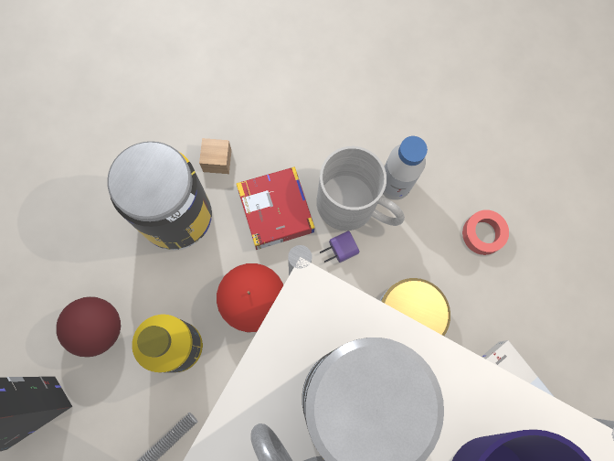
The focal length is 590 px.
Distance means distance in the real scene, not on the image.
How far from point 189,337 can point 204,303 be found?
0.098 metres

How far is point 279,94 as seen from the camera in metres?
0.781

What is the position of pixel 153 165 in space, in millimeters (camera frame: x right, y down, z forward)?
(-155, -66, 604)

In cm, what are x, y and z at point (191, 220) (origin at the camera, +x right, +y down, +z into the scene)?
(-12.6, -1.0, 65.0)

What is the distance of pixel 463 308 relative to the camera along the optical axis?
2.362 feet

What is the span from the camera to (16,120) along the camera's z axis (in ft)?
2.507

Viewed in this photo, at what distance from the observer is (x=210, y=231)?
736mm

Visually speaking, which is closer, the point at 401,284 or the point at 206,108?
the point at 401,284

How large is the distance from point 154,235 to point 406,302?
0.966 feet

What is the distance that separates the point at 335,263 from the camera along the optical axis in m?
0.730

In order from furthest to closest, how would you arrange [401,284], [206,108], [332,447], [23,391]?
1. [206,108]
2. [401,284]
3. [23,391]
4. [332,447]

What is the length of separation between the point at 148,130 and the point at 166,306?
228 millimetres

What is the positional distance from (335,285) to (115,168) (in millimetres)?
304

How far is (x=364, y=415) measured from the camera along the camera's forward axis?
10.68 inches

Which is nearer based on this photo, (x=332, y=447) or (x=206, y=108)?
(x=332, y=447)

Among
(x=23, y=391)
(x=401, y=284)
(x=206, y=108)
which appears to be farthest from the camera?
(x=206, y=108)

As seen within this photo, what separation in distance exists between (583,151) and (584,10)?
0.217 meters

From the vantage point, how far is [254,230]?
0.709 metres

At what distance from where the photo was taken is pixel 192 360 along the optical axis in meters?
0.665

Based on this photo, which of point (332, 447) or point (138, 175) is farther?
point (138, 175)

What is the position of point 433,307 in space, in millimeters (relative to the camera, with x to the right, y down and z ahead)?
(149, 91, 684)

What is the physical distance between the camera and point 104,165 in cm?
75.3

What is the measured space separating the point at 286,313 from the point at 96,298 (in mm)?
346
